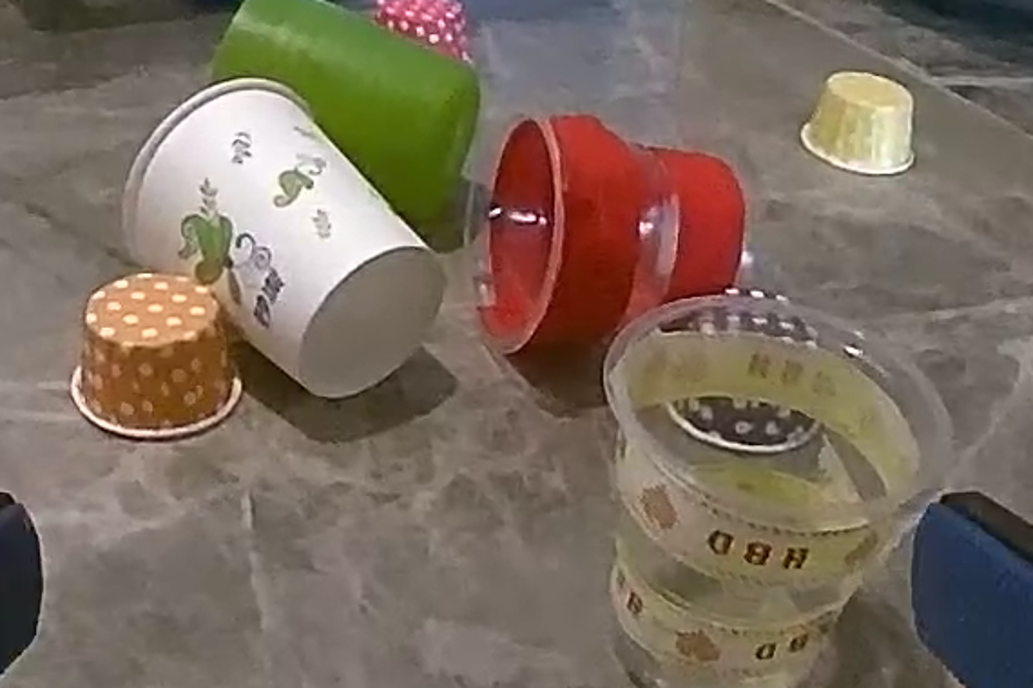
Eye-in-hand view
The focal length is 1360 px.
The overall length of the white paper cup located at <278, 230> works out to 10.0 cm.
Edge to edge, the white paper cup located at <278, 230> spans 5.5 cm.
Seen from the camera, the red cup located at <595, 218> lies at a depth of 37.9 cm.
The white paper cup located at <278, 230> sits 36.8 cm from the camera.
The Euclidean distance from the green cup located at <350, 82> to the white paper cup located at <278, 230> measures 9.5 cm.
